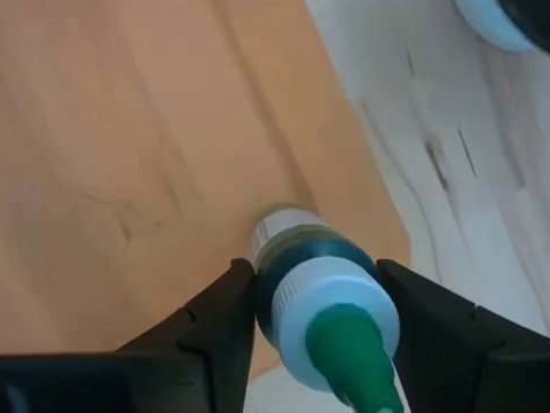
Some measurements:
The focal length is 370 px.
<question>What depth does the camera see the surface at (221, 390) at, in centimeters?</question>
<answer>I'd estimate 6.7 centimeters.</answer>
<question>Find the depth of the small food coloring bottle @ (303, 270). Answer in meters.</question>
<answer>Its depth is about 0.087 meters.</answer>
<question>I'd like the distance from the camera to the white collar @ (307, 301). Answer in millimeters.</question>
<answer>It's 80 millimeters away.</answer>
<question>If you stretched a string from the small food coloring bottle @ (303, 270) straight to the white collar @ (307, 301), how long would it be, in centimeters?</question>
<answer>Around 0.9 centimeters.</answer>
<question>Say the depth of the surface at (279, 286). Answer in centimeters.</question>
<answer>Depth: 8.8 centimeters.</answer>
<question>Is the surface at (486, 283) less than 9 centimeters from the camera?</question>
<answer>no</answer>
